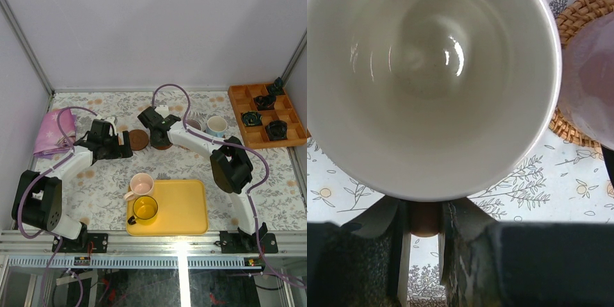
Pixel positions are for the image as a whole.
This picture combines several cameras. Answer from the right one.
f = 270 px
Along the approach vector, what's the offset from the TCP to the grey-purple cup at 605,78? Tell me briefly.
23 millimeters along the approach axis.

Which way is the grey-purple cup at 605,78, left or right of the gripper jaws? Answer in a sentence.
It's right for the grey-purple cup at 605,78.

